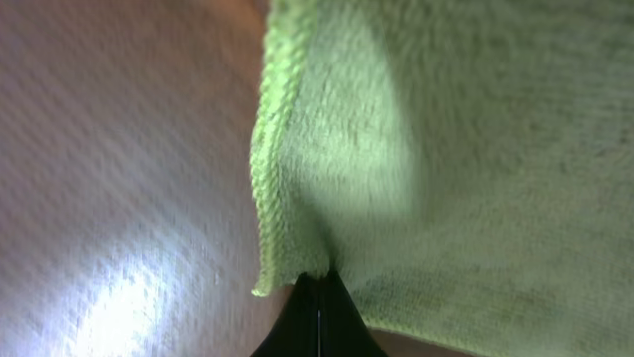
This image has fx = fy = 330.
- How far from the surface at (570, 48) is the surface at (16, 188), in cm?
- 16.5 centimeters.
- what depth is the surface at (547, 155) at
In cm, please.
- 9.6 centimeters.
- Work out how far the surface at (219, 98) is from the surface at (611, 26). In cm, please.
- 11.2 centimeters.
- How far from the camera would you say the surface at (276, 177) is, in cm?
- 9.5 centimeters.
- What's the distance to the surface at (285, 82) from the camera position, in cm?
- 9.3 centimeters.
